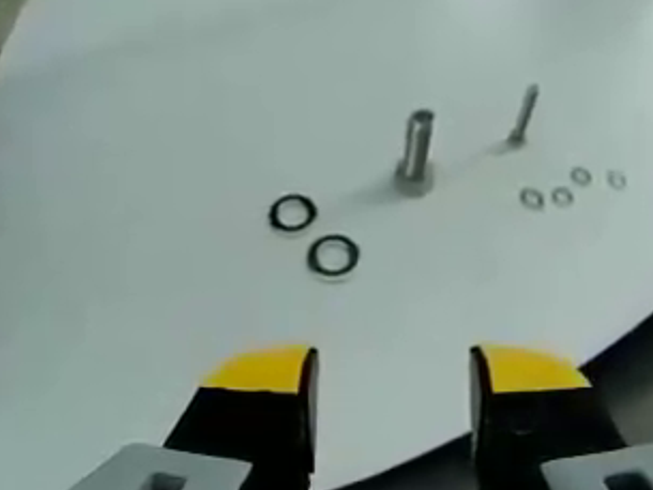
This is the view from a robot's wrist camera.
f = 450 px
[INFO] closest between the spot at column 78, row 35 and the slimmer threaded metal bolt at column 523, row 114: The slimmer threaded metal bolt at column 523, row 114
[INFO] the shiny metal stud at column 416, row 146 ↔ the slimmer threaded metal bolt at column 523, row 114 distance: 10.8 cm
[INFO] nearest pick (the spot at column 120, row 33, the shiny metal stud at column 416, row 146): The shiny metal stud at column 416, row 146
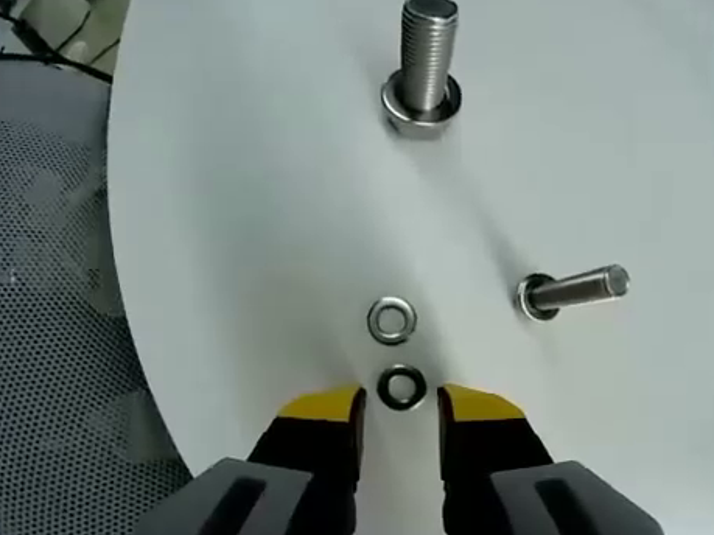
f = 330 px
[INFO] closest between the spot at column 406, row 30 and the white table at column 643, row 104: The spot at column 406, row 30
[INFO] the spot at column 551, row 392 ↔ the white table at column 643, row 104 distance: 19.7 cm
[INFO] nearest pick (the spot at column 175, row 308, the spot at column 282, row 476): The spot at column 282, row 476
